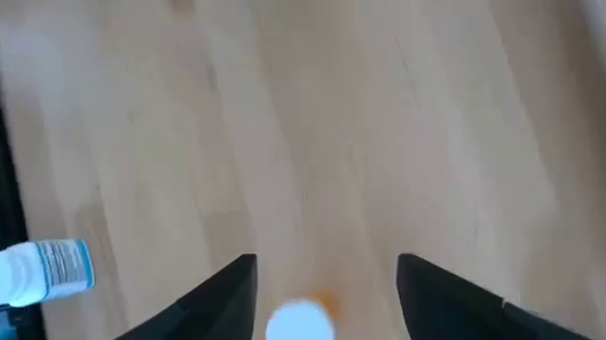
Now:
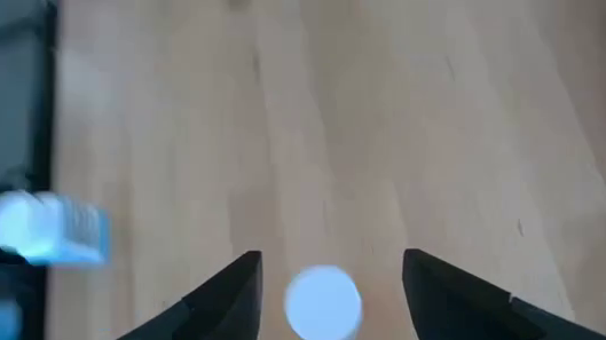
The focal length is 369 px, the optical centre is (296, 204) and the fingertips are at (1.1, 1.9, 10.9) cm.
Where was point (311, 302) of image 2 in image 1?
[288, 334]
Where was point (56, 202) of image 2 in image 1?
[32, 249]
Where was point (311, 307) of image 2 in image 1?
[288, 338]
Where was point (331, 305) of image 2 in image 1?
[306, 335]
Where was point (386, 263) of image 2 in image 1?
[360, 272]
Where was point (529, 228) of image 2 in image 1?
[483, 230]
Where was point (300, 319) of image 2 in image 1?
out of view
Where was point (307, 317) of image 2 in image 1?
out of view
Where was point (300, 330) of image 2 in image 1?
out of view
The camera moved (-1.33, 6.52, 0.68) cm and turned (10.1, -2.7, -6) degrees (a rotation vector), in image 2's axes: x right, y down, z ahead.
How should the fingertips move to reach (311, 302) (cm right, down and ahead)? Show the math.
Same point in image 1: (288, 334)
Lens distortion: small
With the camera's turn undone = (288, 334) rotated by (-10.1, 2.7, 6) degrees = (287, 412)
Parallax in y = 412 − 302 = 110 px
Pixels from centre = 412 − 204 = 208 px
Depth = (focal length × move down − pixels from centre × move ahead) / parallax = (369 × 6.52 − 208 × 0.68) / 110 = (2405.88 − 141.44) / 110 = 2264.44 / 110 = 20.6 cm
Right of the camera = (x − centre x) × depth / focal length = (311 − 296) × 20.6 / 369 = 0.8 cm
Down from the camera = (y − centre y) × depth / focal length = (302 − 204) × 20.6 / 369 = 5.5 cm
From the fingertips = (right, down, depth) − fingertips = (0.8, 5.5, 20.6) − (1.1, 1.9, 10.9) = (-0.3, 3.6, 9.7) cm
Between the fingers? no
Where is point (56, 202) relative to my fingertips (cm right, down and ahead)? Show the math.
Same point in image 1: (32, 249)
Lens distortion: small
With the camera's turn undone = (32, 249) rotated by (-10.1, 2.7, 6) degrees = (43, 287)
Parallax in y = 287 − 202 = 85 px
Pixels from centre = 287 − 204 = 83 px
Depth = (focal length × move down − pixels from centre × move ahead) / parallax = (369 × 6.52 − 83 × 0.68) / 85 = (2405.88 − 56.44) / 85 = 2349.44 / 85 = 27.6 cm
Right of the camera ≈ -18.1 cm
Down from the camera ≈ -0.1 cm
From the fingertips = (right, down, depth) − fingertips = (-18.1, -0.1, 27.6) − (1.1, 1.9, 10.9) = (-19.2, -2.0, 16.7) cm
Between the fingers? no
